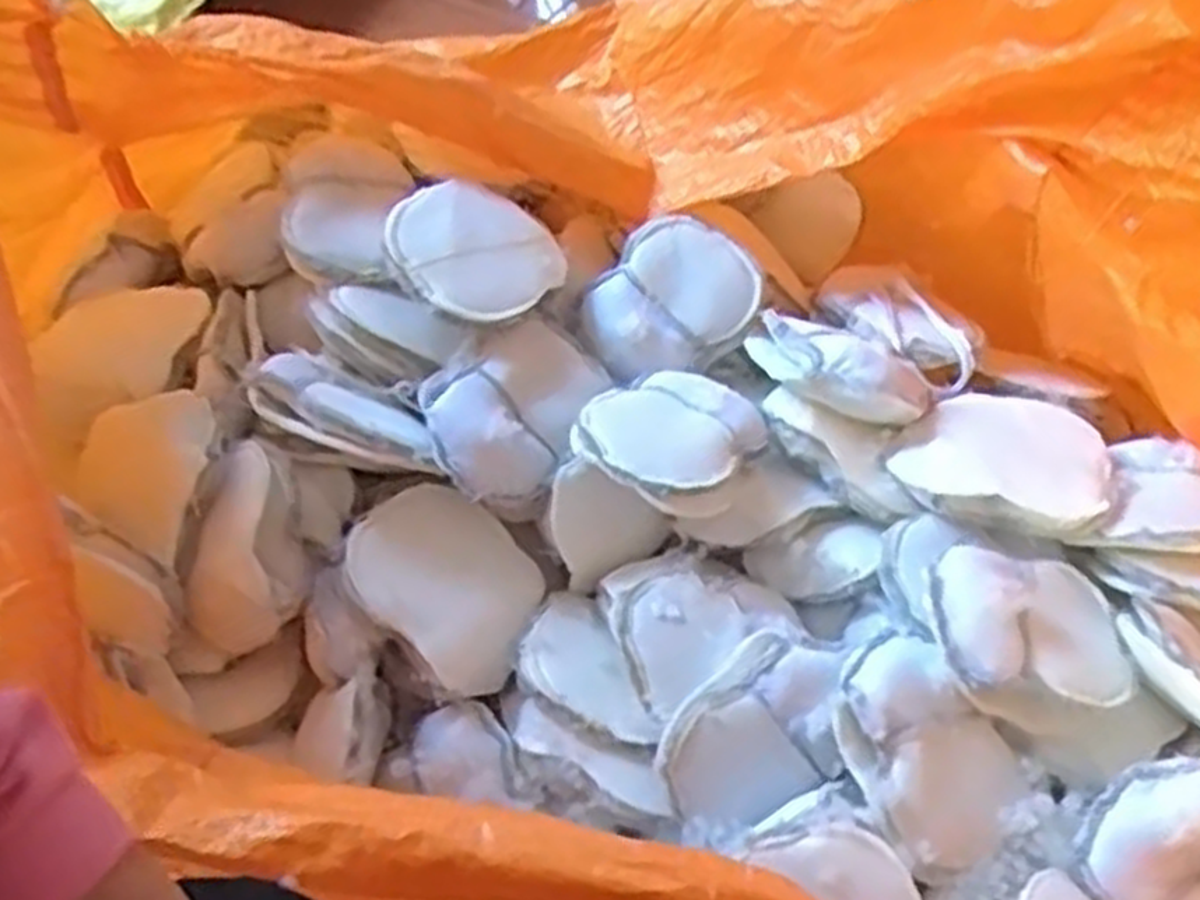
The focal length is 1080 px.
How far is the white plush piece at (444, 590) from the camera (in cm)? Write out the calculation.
Edge pixels: (355, 524), (510, 675)
Physical size ≈ 18.6 cm
Apparent size = √((510 − 355)² + (675 − 524)²) = 216 px
Distance from the camera = focal length × physical size ÷ apparent size = 1080 × 18.6 ÷ 216 = 93.0 cm
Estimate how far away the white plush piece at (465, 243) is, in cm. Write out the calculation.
Edge pixels: (387, 251), (563, 251)
Physical size ≈ 16.1 cm
Apparent size = 563 − 387 = 176 px
Distance from the camera = focal length × physical size ÷ apparent size = 1080 × 16.1 ÷ 176 = 98.8 cm
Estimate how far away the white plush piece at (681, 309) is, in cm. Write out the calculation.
Edge pixels: (725, 235), (615, 378)
Physical size ≈ 17.6 cm
Apparent size = √((725 − 615)² + (378 − 235)²) = 180 px
Distance from the camera = focal length × physical size ÷ apparent size = 1080 × 17.6 ÷ 180 = 105.6 cm
